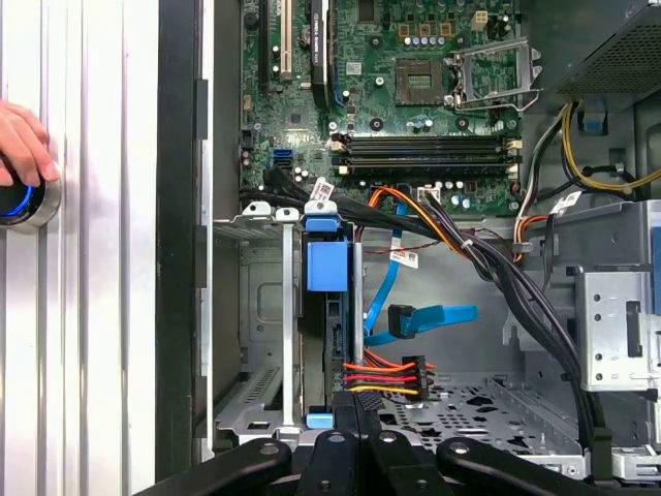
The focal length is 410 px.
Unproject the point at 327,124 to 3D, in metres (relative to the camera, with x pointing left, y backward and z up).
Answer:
(0.000, -0.361, 0.113)

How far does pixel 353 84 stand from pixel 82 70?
0.864 ft

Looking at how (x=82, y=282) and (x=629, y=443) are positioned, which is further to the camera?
(x=82, y=282)

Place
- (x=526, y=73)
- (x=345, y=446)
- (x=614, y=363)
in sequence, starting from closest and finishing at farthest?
(x=345, y=446)
(x=614, y=363)
(x=526, y=73)

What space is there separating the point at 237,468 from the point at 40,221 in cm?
38.1

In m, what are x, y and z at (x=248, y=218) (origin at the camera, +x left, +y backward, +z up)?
(0.044, -0.225, 0.019)

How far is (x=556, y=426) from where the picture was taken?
0.250m

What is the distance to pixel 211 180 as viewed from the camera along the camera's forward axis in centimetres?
20.9

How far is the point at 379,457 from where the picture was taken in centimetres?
10.4

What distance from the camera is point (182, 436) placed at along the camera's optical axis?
7.84 inches

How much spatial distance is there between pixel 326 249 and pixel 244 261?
174mm

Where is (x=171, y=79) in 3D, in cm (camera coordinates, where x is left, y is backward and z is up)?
(7.9, -20.5, 8.7)

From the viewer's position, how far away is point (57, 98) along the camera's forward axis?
39.1cm

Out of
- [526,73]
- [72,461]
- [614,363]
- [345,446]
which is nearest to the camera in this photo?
[345,446]

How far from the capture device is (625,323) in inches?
8.15

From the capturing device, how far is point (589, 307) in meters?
0.207

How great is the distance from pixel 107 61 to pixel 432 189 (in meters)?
0.330

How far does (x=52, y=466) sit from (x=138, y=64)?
38.7 centimetres

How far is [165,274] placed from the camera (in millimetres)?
202

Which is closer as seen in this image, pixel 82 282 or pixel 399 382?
pixel 399 382

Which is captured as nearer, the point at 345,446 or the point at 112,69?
the point at 345,446

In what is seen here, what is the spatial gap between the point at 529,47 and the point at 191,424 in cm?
36.9

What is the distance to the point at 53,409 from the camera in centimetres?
37.9
